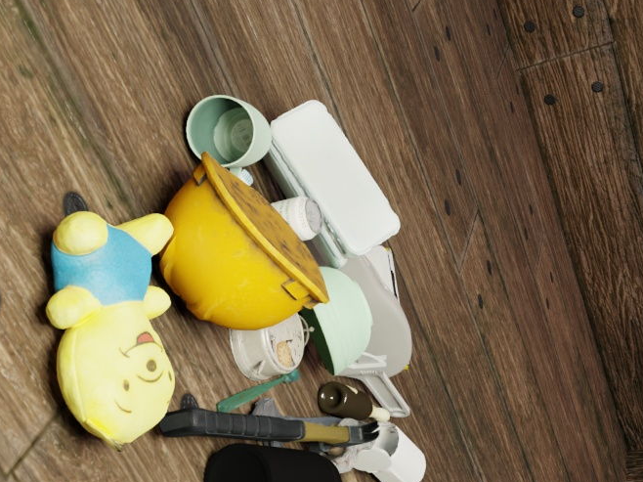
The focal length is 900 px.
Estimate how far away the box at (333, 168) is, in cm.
119.1
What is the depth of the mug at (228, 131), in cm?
108.2
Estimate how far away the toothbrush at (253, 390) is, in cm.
110.0
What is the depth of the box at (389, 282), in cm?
146.8
